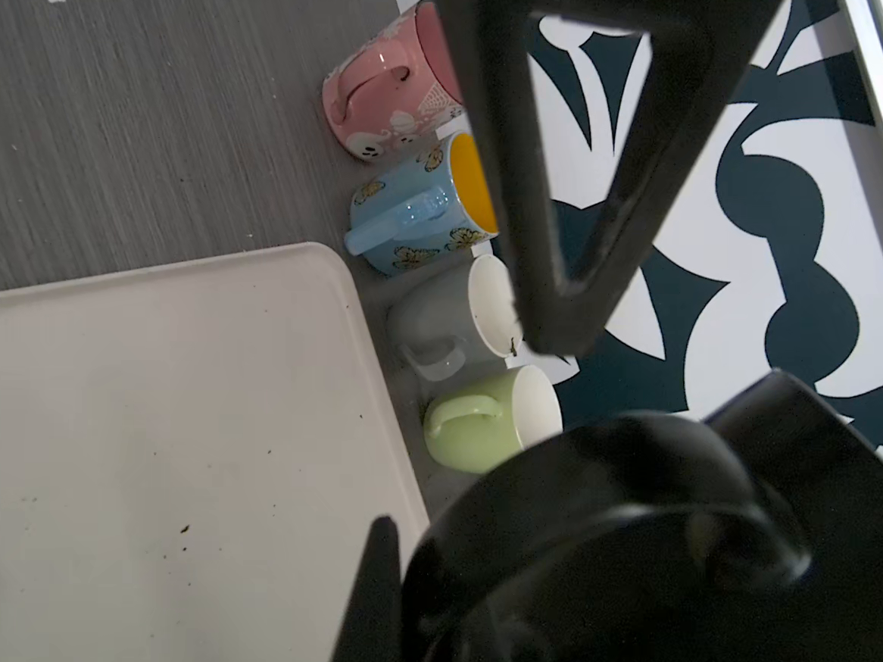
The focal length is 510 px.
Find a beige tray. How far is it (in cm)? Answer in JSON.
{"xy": [99, 468], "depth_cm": 25.5}
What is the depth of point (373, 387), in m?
0.412
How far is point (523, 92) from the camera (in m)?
0.088
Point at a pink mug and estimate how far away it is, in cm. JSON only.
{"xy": [391, 92], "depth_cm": 40.6}
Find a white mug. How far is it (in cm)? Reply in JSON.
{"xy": [452, 326], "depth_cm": 39.3}
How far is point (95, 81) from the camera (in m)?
0.301
